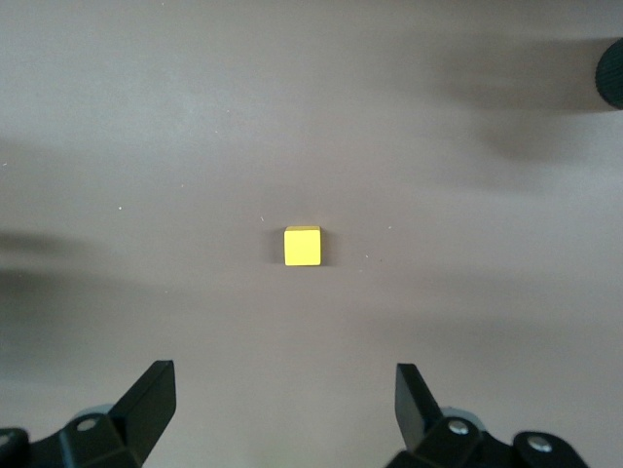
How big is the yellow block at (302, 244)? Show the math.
Physical size ≈ 5.4 cm
Edges: (302, 226), (302, 265)
Size in pixels = 265 - 226 = 39 px
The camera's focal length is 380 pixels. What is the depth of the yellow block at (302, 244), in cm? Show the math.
Distance = focal length · physical size / size in pixels = 380 · 5.4 / 39 = 52.6 cm
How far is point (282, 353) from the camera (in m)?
0.604
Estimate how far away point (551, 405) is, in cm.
59.6
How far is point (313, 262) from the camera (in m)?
0.527
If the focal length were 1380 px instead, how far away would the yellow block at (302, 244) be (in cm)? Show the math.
Distance = focal length · physical size / size in pixels = 1380 · 5.4 / 39 = 191.1 cm
